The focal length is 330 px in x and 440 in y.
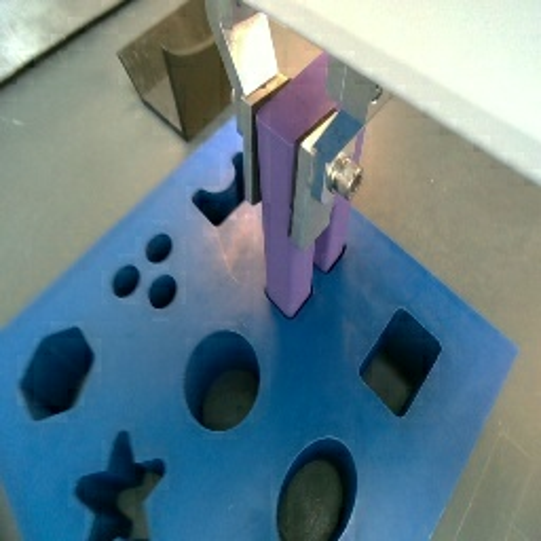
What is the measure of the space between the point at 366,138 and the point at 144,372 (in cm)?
25.8

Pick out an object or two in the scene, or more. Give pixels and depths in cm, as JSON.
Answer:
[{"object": "blue board", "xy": [455, 415], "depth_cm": 16.8}]

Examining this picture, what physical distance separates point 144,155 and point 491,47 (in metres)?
0.322

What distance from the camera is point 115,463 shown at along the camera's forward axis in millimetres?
175

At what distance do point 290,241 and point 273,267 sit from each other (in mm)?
28

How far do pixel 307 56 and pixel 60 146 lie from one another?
0.283 meters

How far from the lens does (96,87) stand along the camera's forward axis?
1.259 ft

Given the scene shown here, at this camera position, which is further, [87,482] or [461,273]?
[461,273]

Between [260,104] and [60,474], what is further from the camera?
[60,474]

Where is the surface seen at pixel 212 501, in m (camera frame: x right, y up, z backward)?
(-0.025, -0.083, -0.159)

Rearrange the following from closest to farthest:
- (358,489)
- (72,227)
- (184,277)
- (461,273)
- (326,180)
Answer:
(326,180)
(358,489)
(184,277)
(461,273)
(72,227)

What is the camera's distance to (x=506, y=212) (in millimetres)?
279

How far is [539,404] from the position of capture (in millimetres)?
216

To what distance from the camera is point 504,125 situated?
6.0 cm

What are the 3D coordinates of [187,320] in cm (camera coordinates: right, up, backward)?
(-4.6, -2.1, -20.0)

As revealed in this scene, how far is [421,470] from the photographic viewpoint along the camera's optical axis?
0.159 m

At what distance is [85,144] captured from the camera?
0.344 meters

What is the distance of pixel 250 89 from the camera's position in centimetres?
12.8
